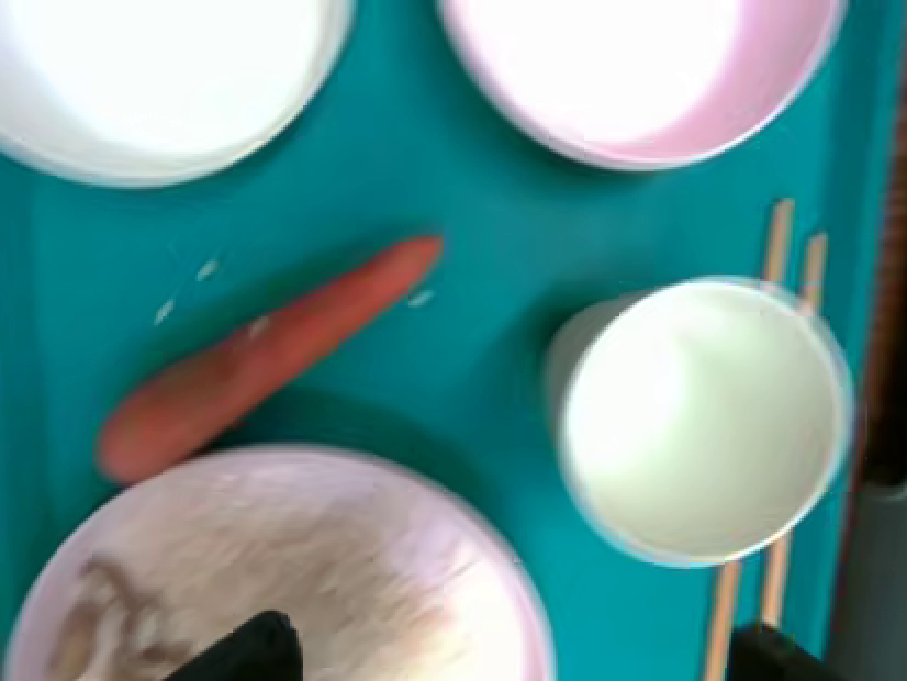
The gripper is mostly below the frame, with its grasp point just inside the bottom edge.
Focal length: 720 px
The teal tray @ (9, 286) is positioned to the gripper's left.
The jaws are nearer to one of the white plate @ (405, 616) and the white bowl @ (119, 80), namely the white plate.
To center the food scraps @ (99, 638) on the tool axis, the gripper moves 14.6 cm left and 11.3 cm down.
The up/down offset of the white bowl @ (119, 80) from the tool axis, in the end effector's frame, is 6.4 cm up.
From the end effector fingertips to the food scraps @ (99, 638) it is 21.7 cm.
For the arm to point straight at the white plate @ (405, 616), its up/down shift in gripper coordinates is 11.3 cm down.
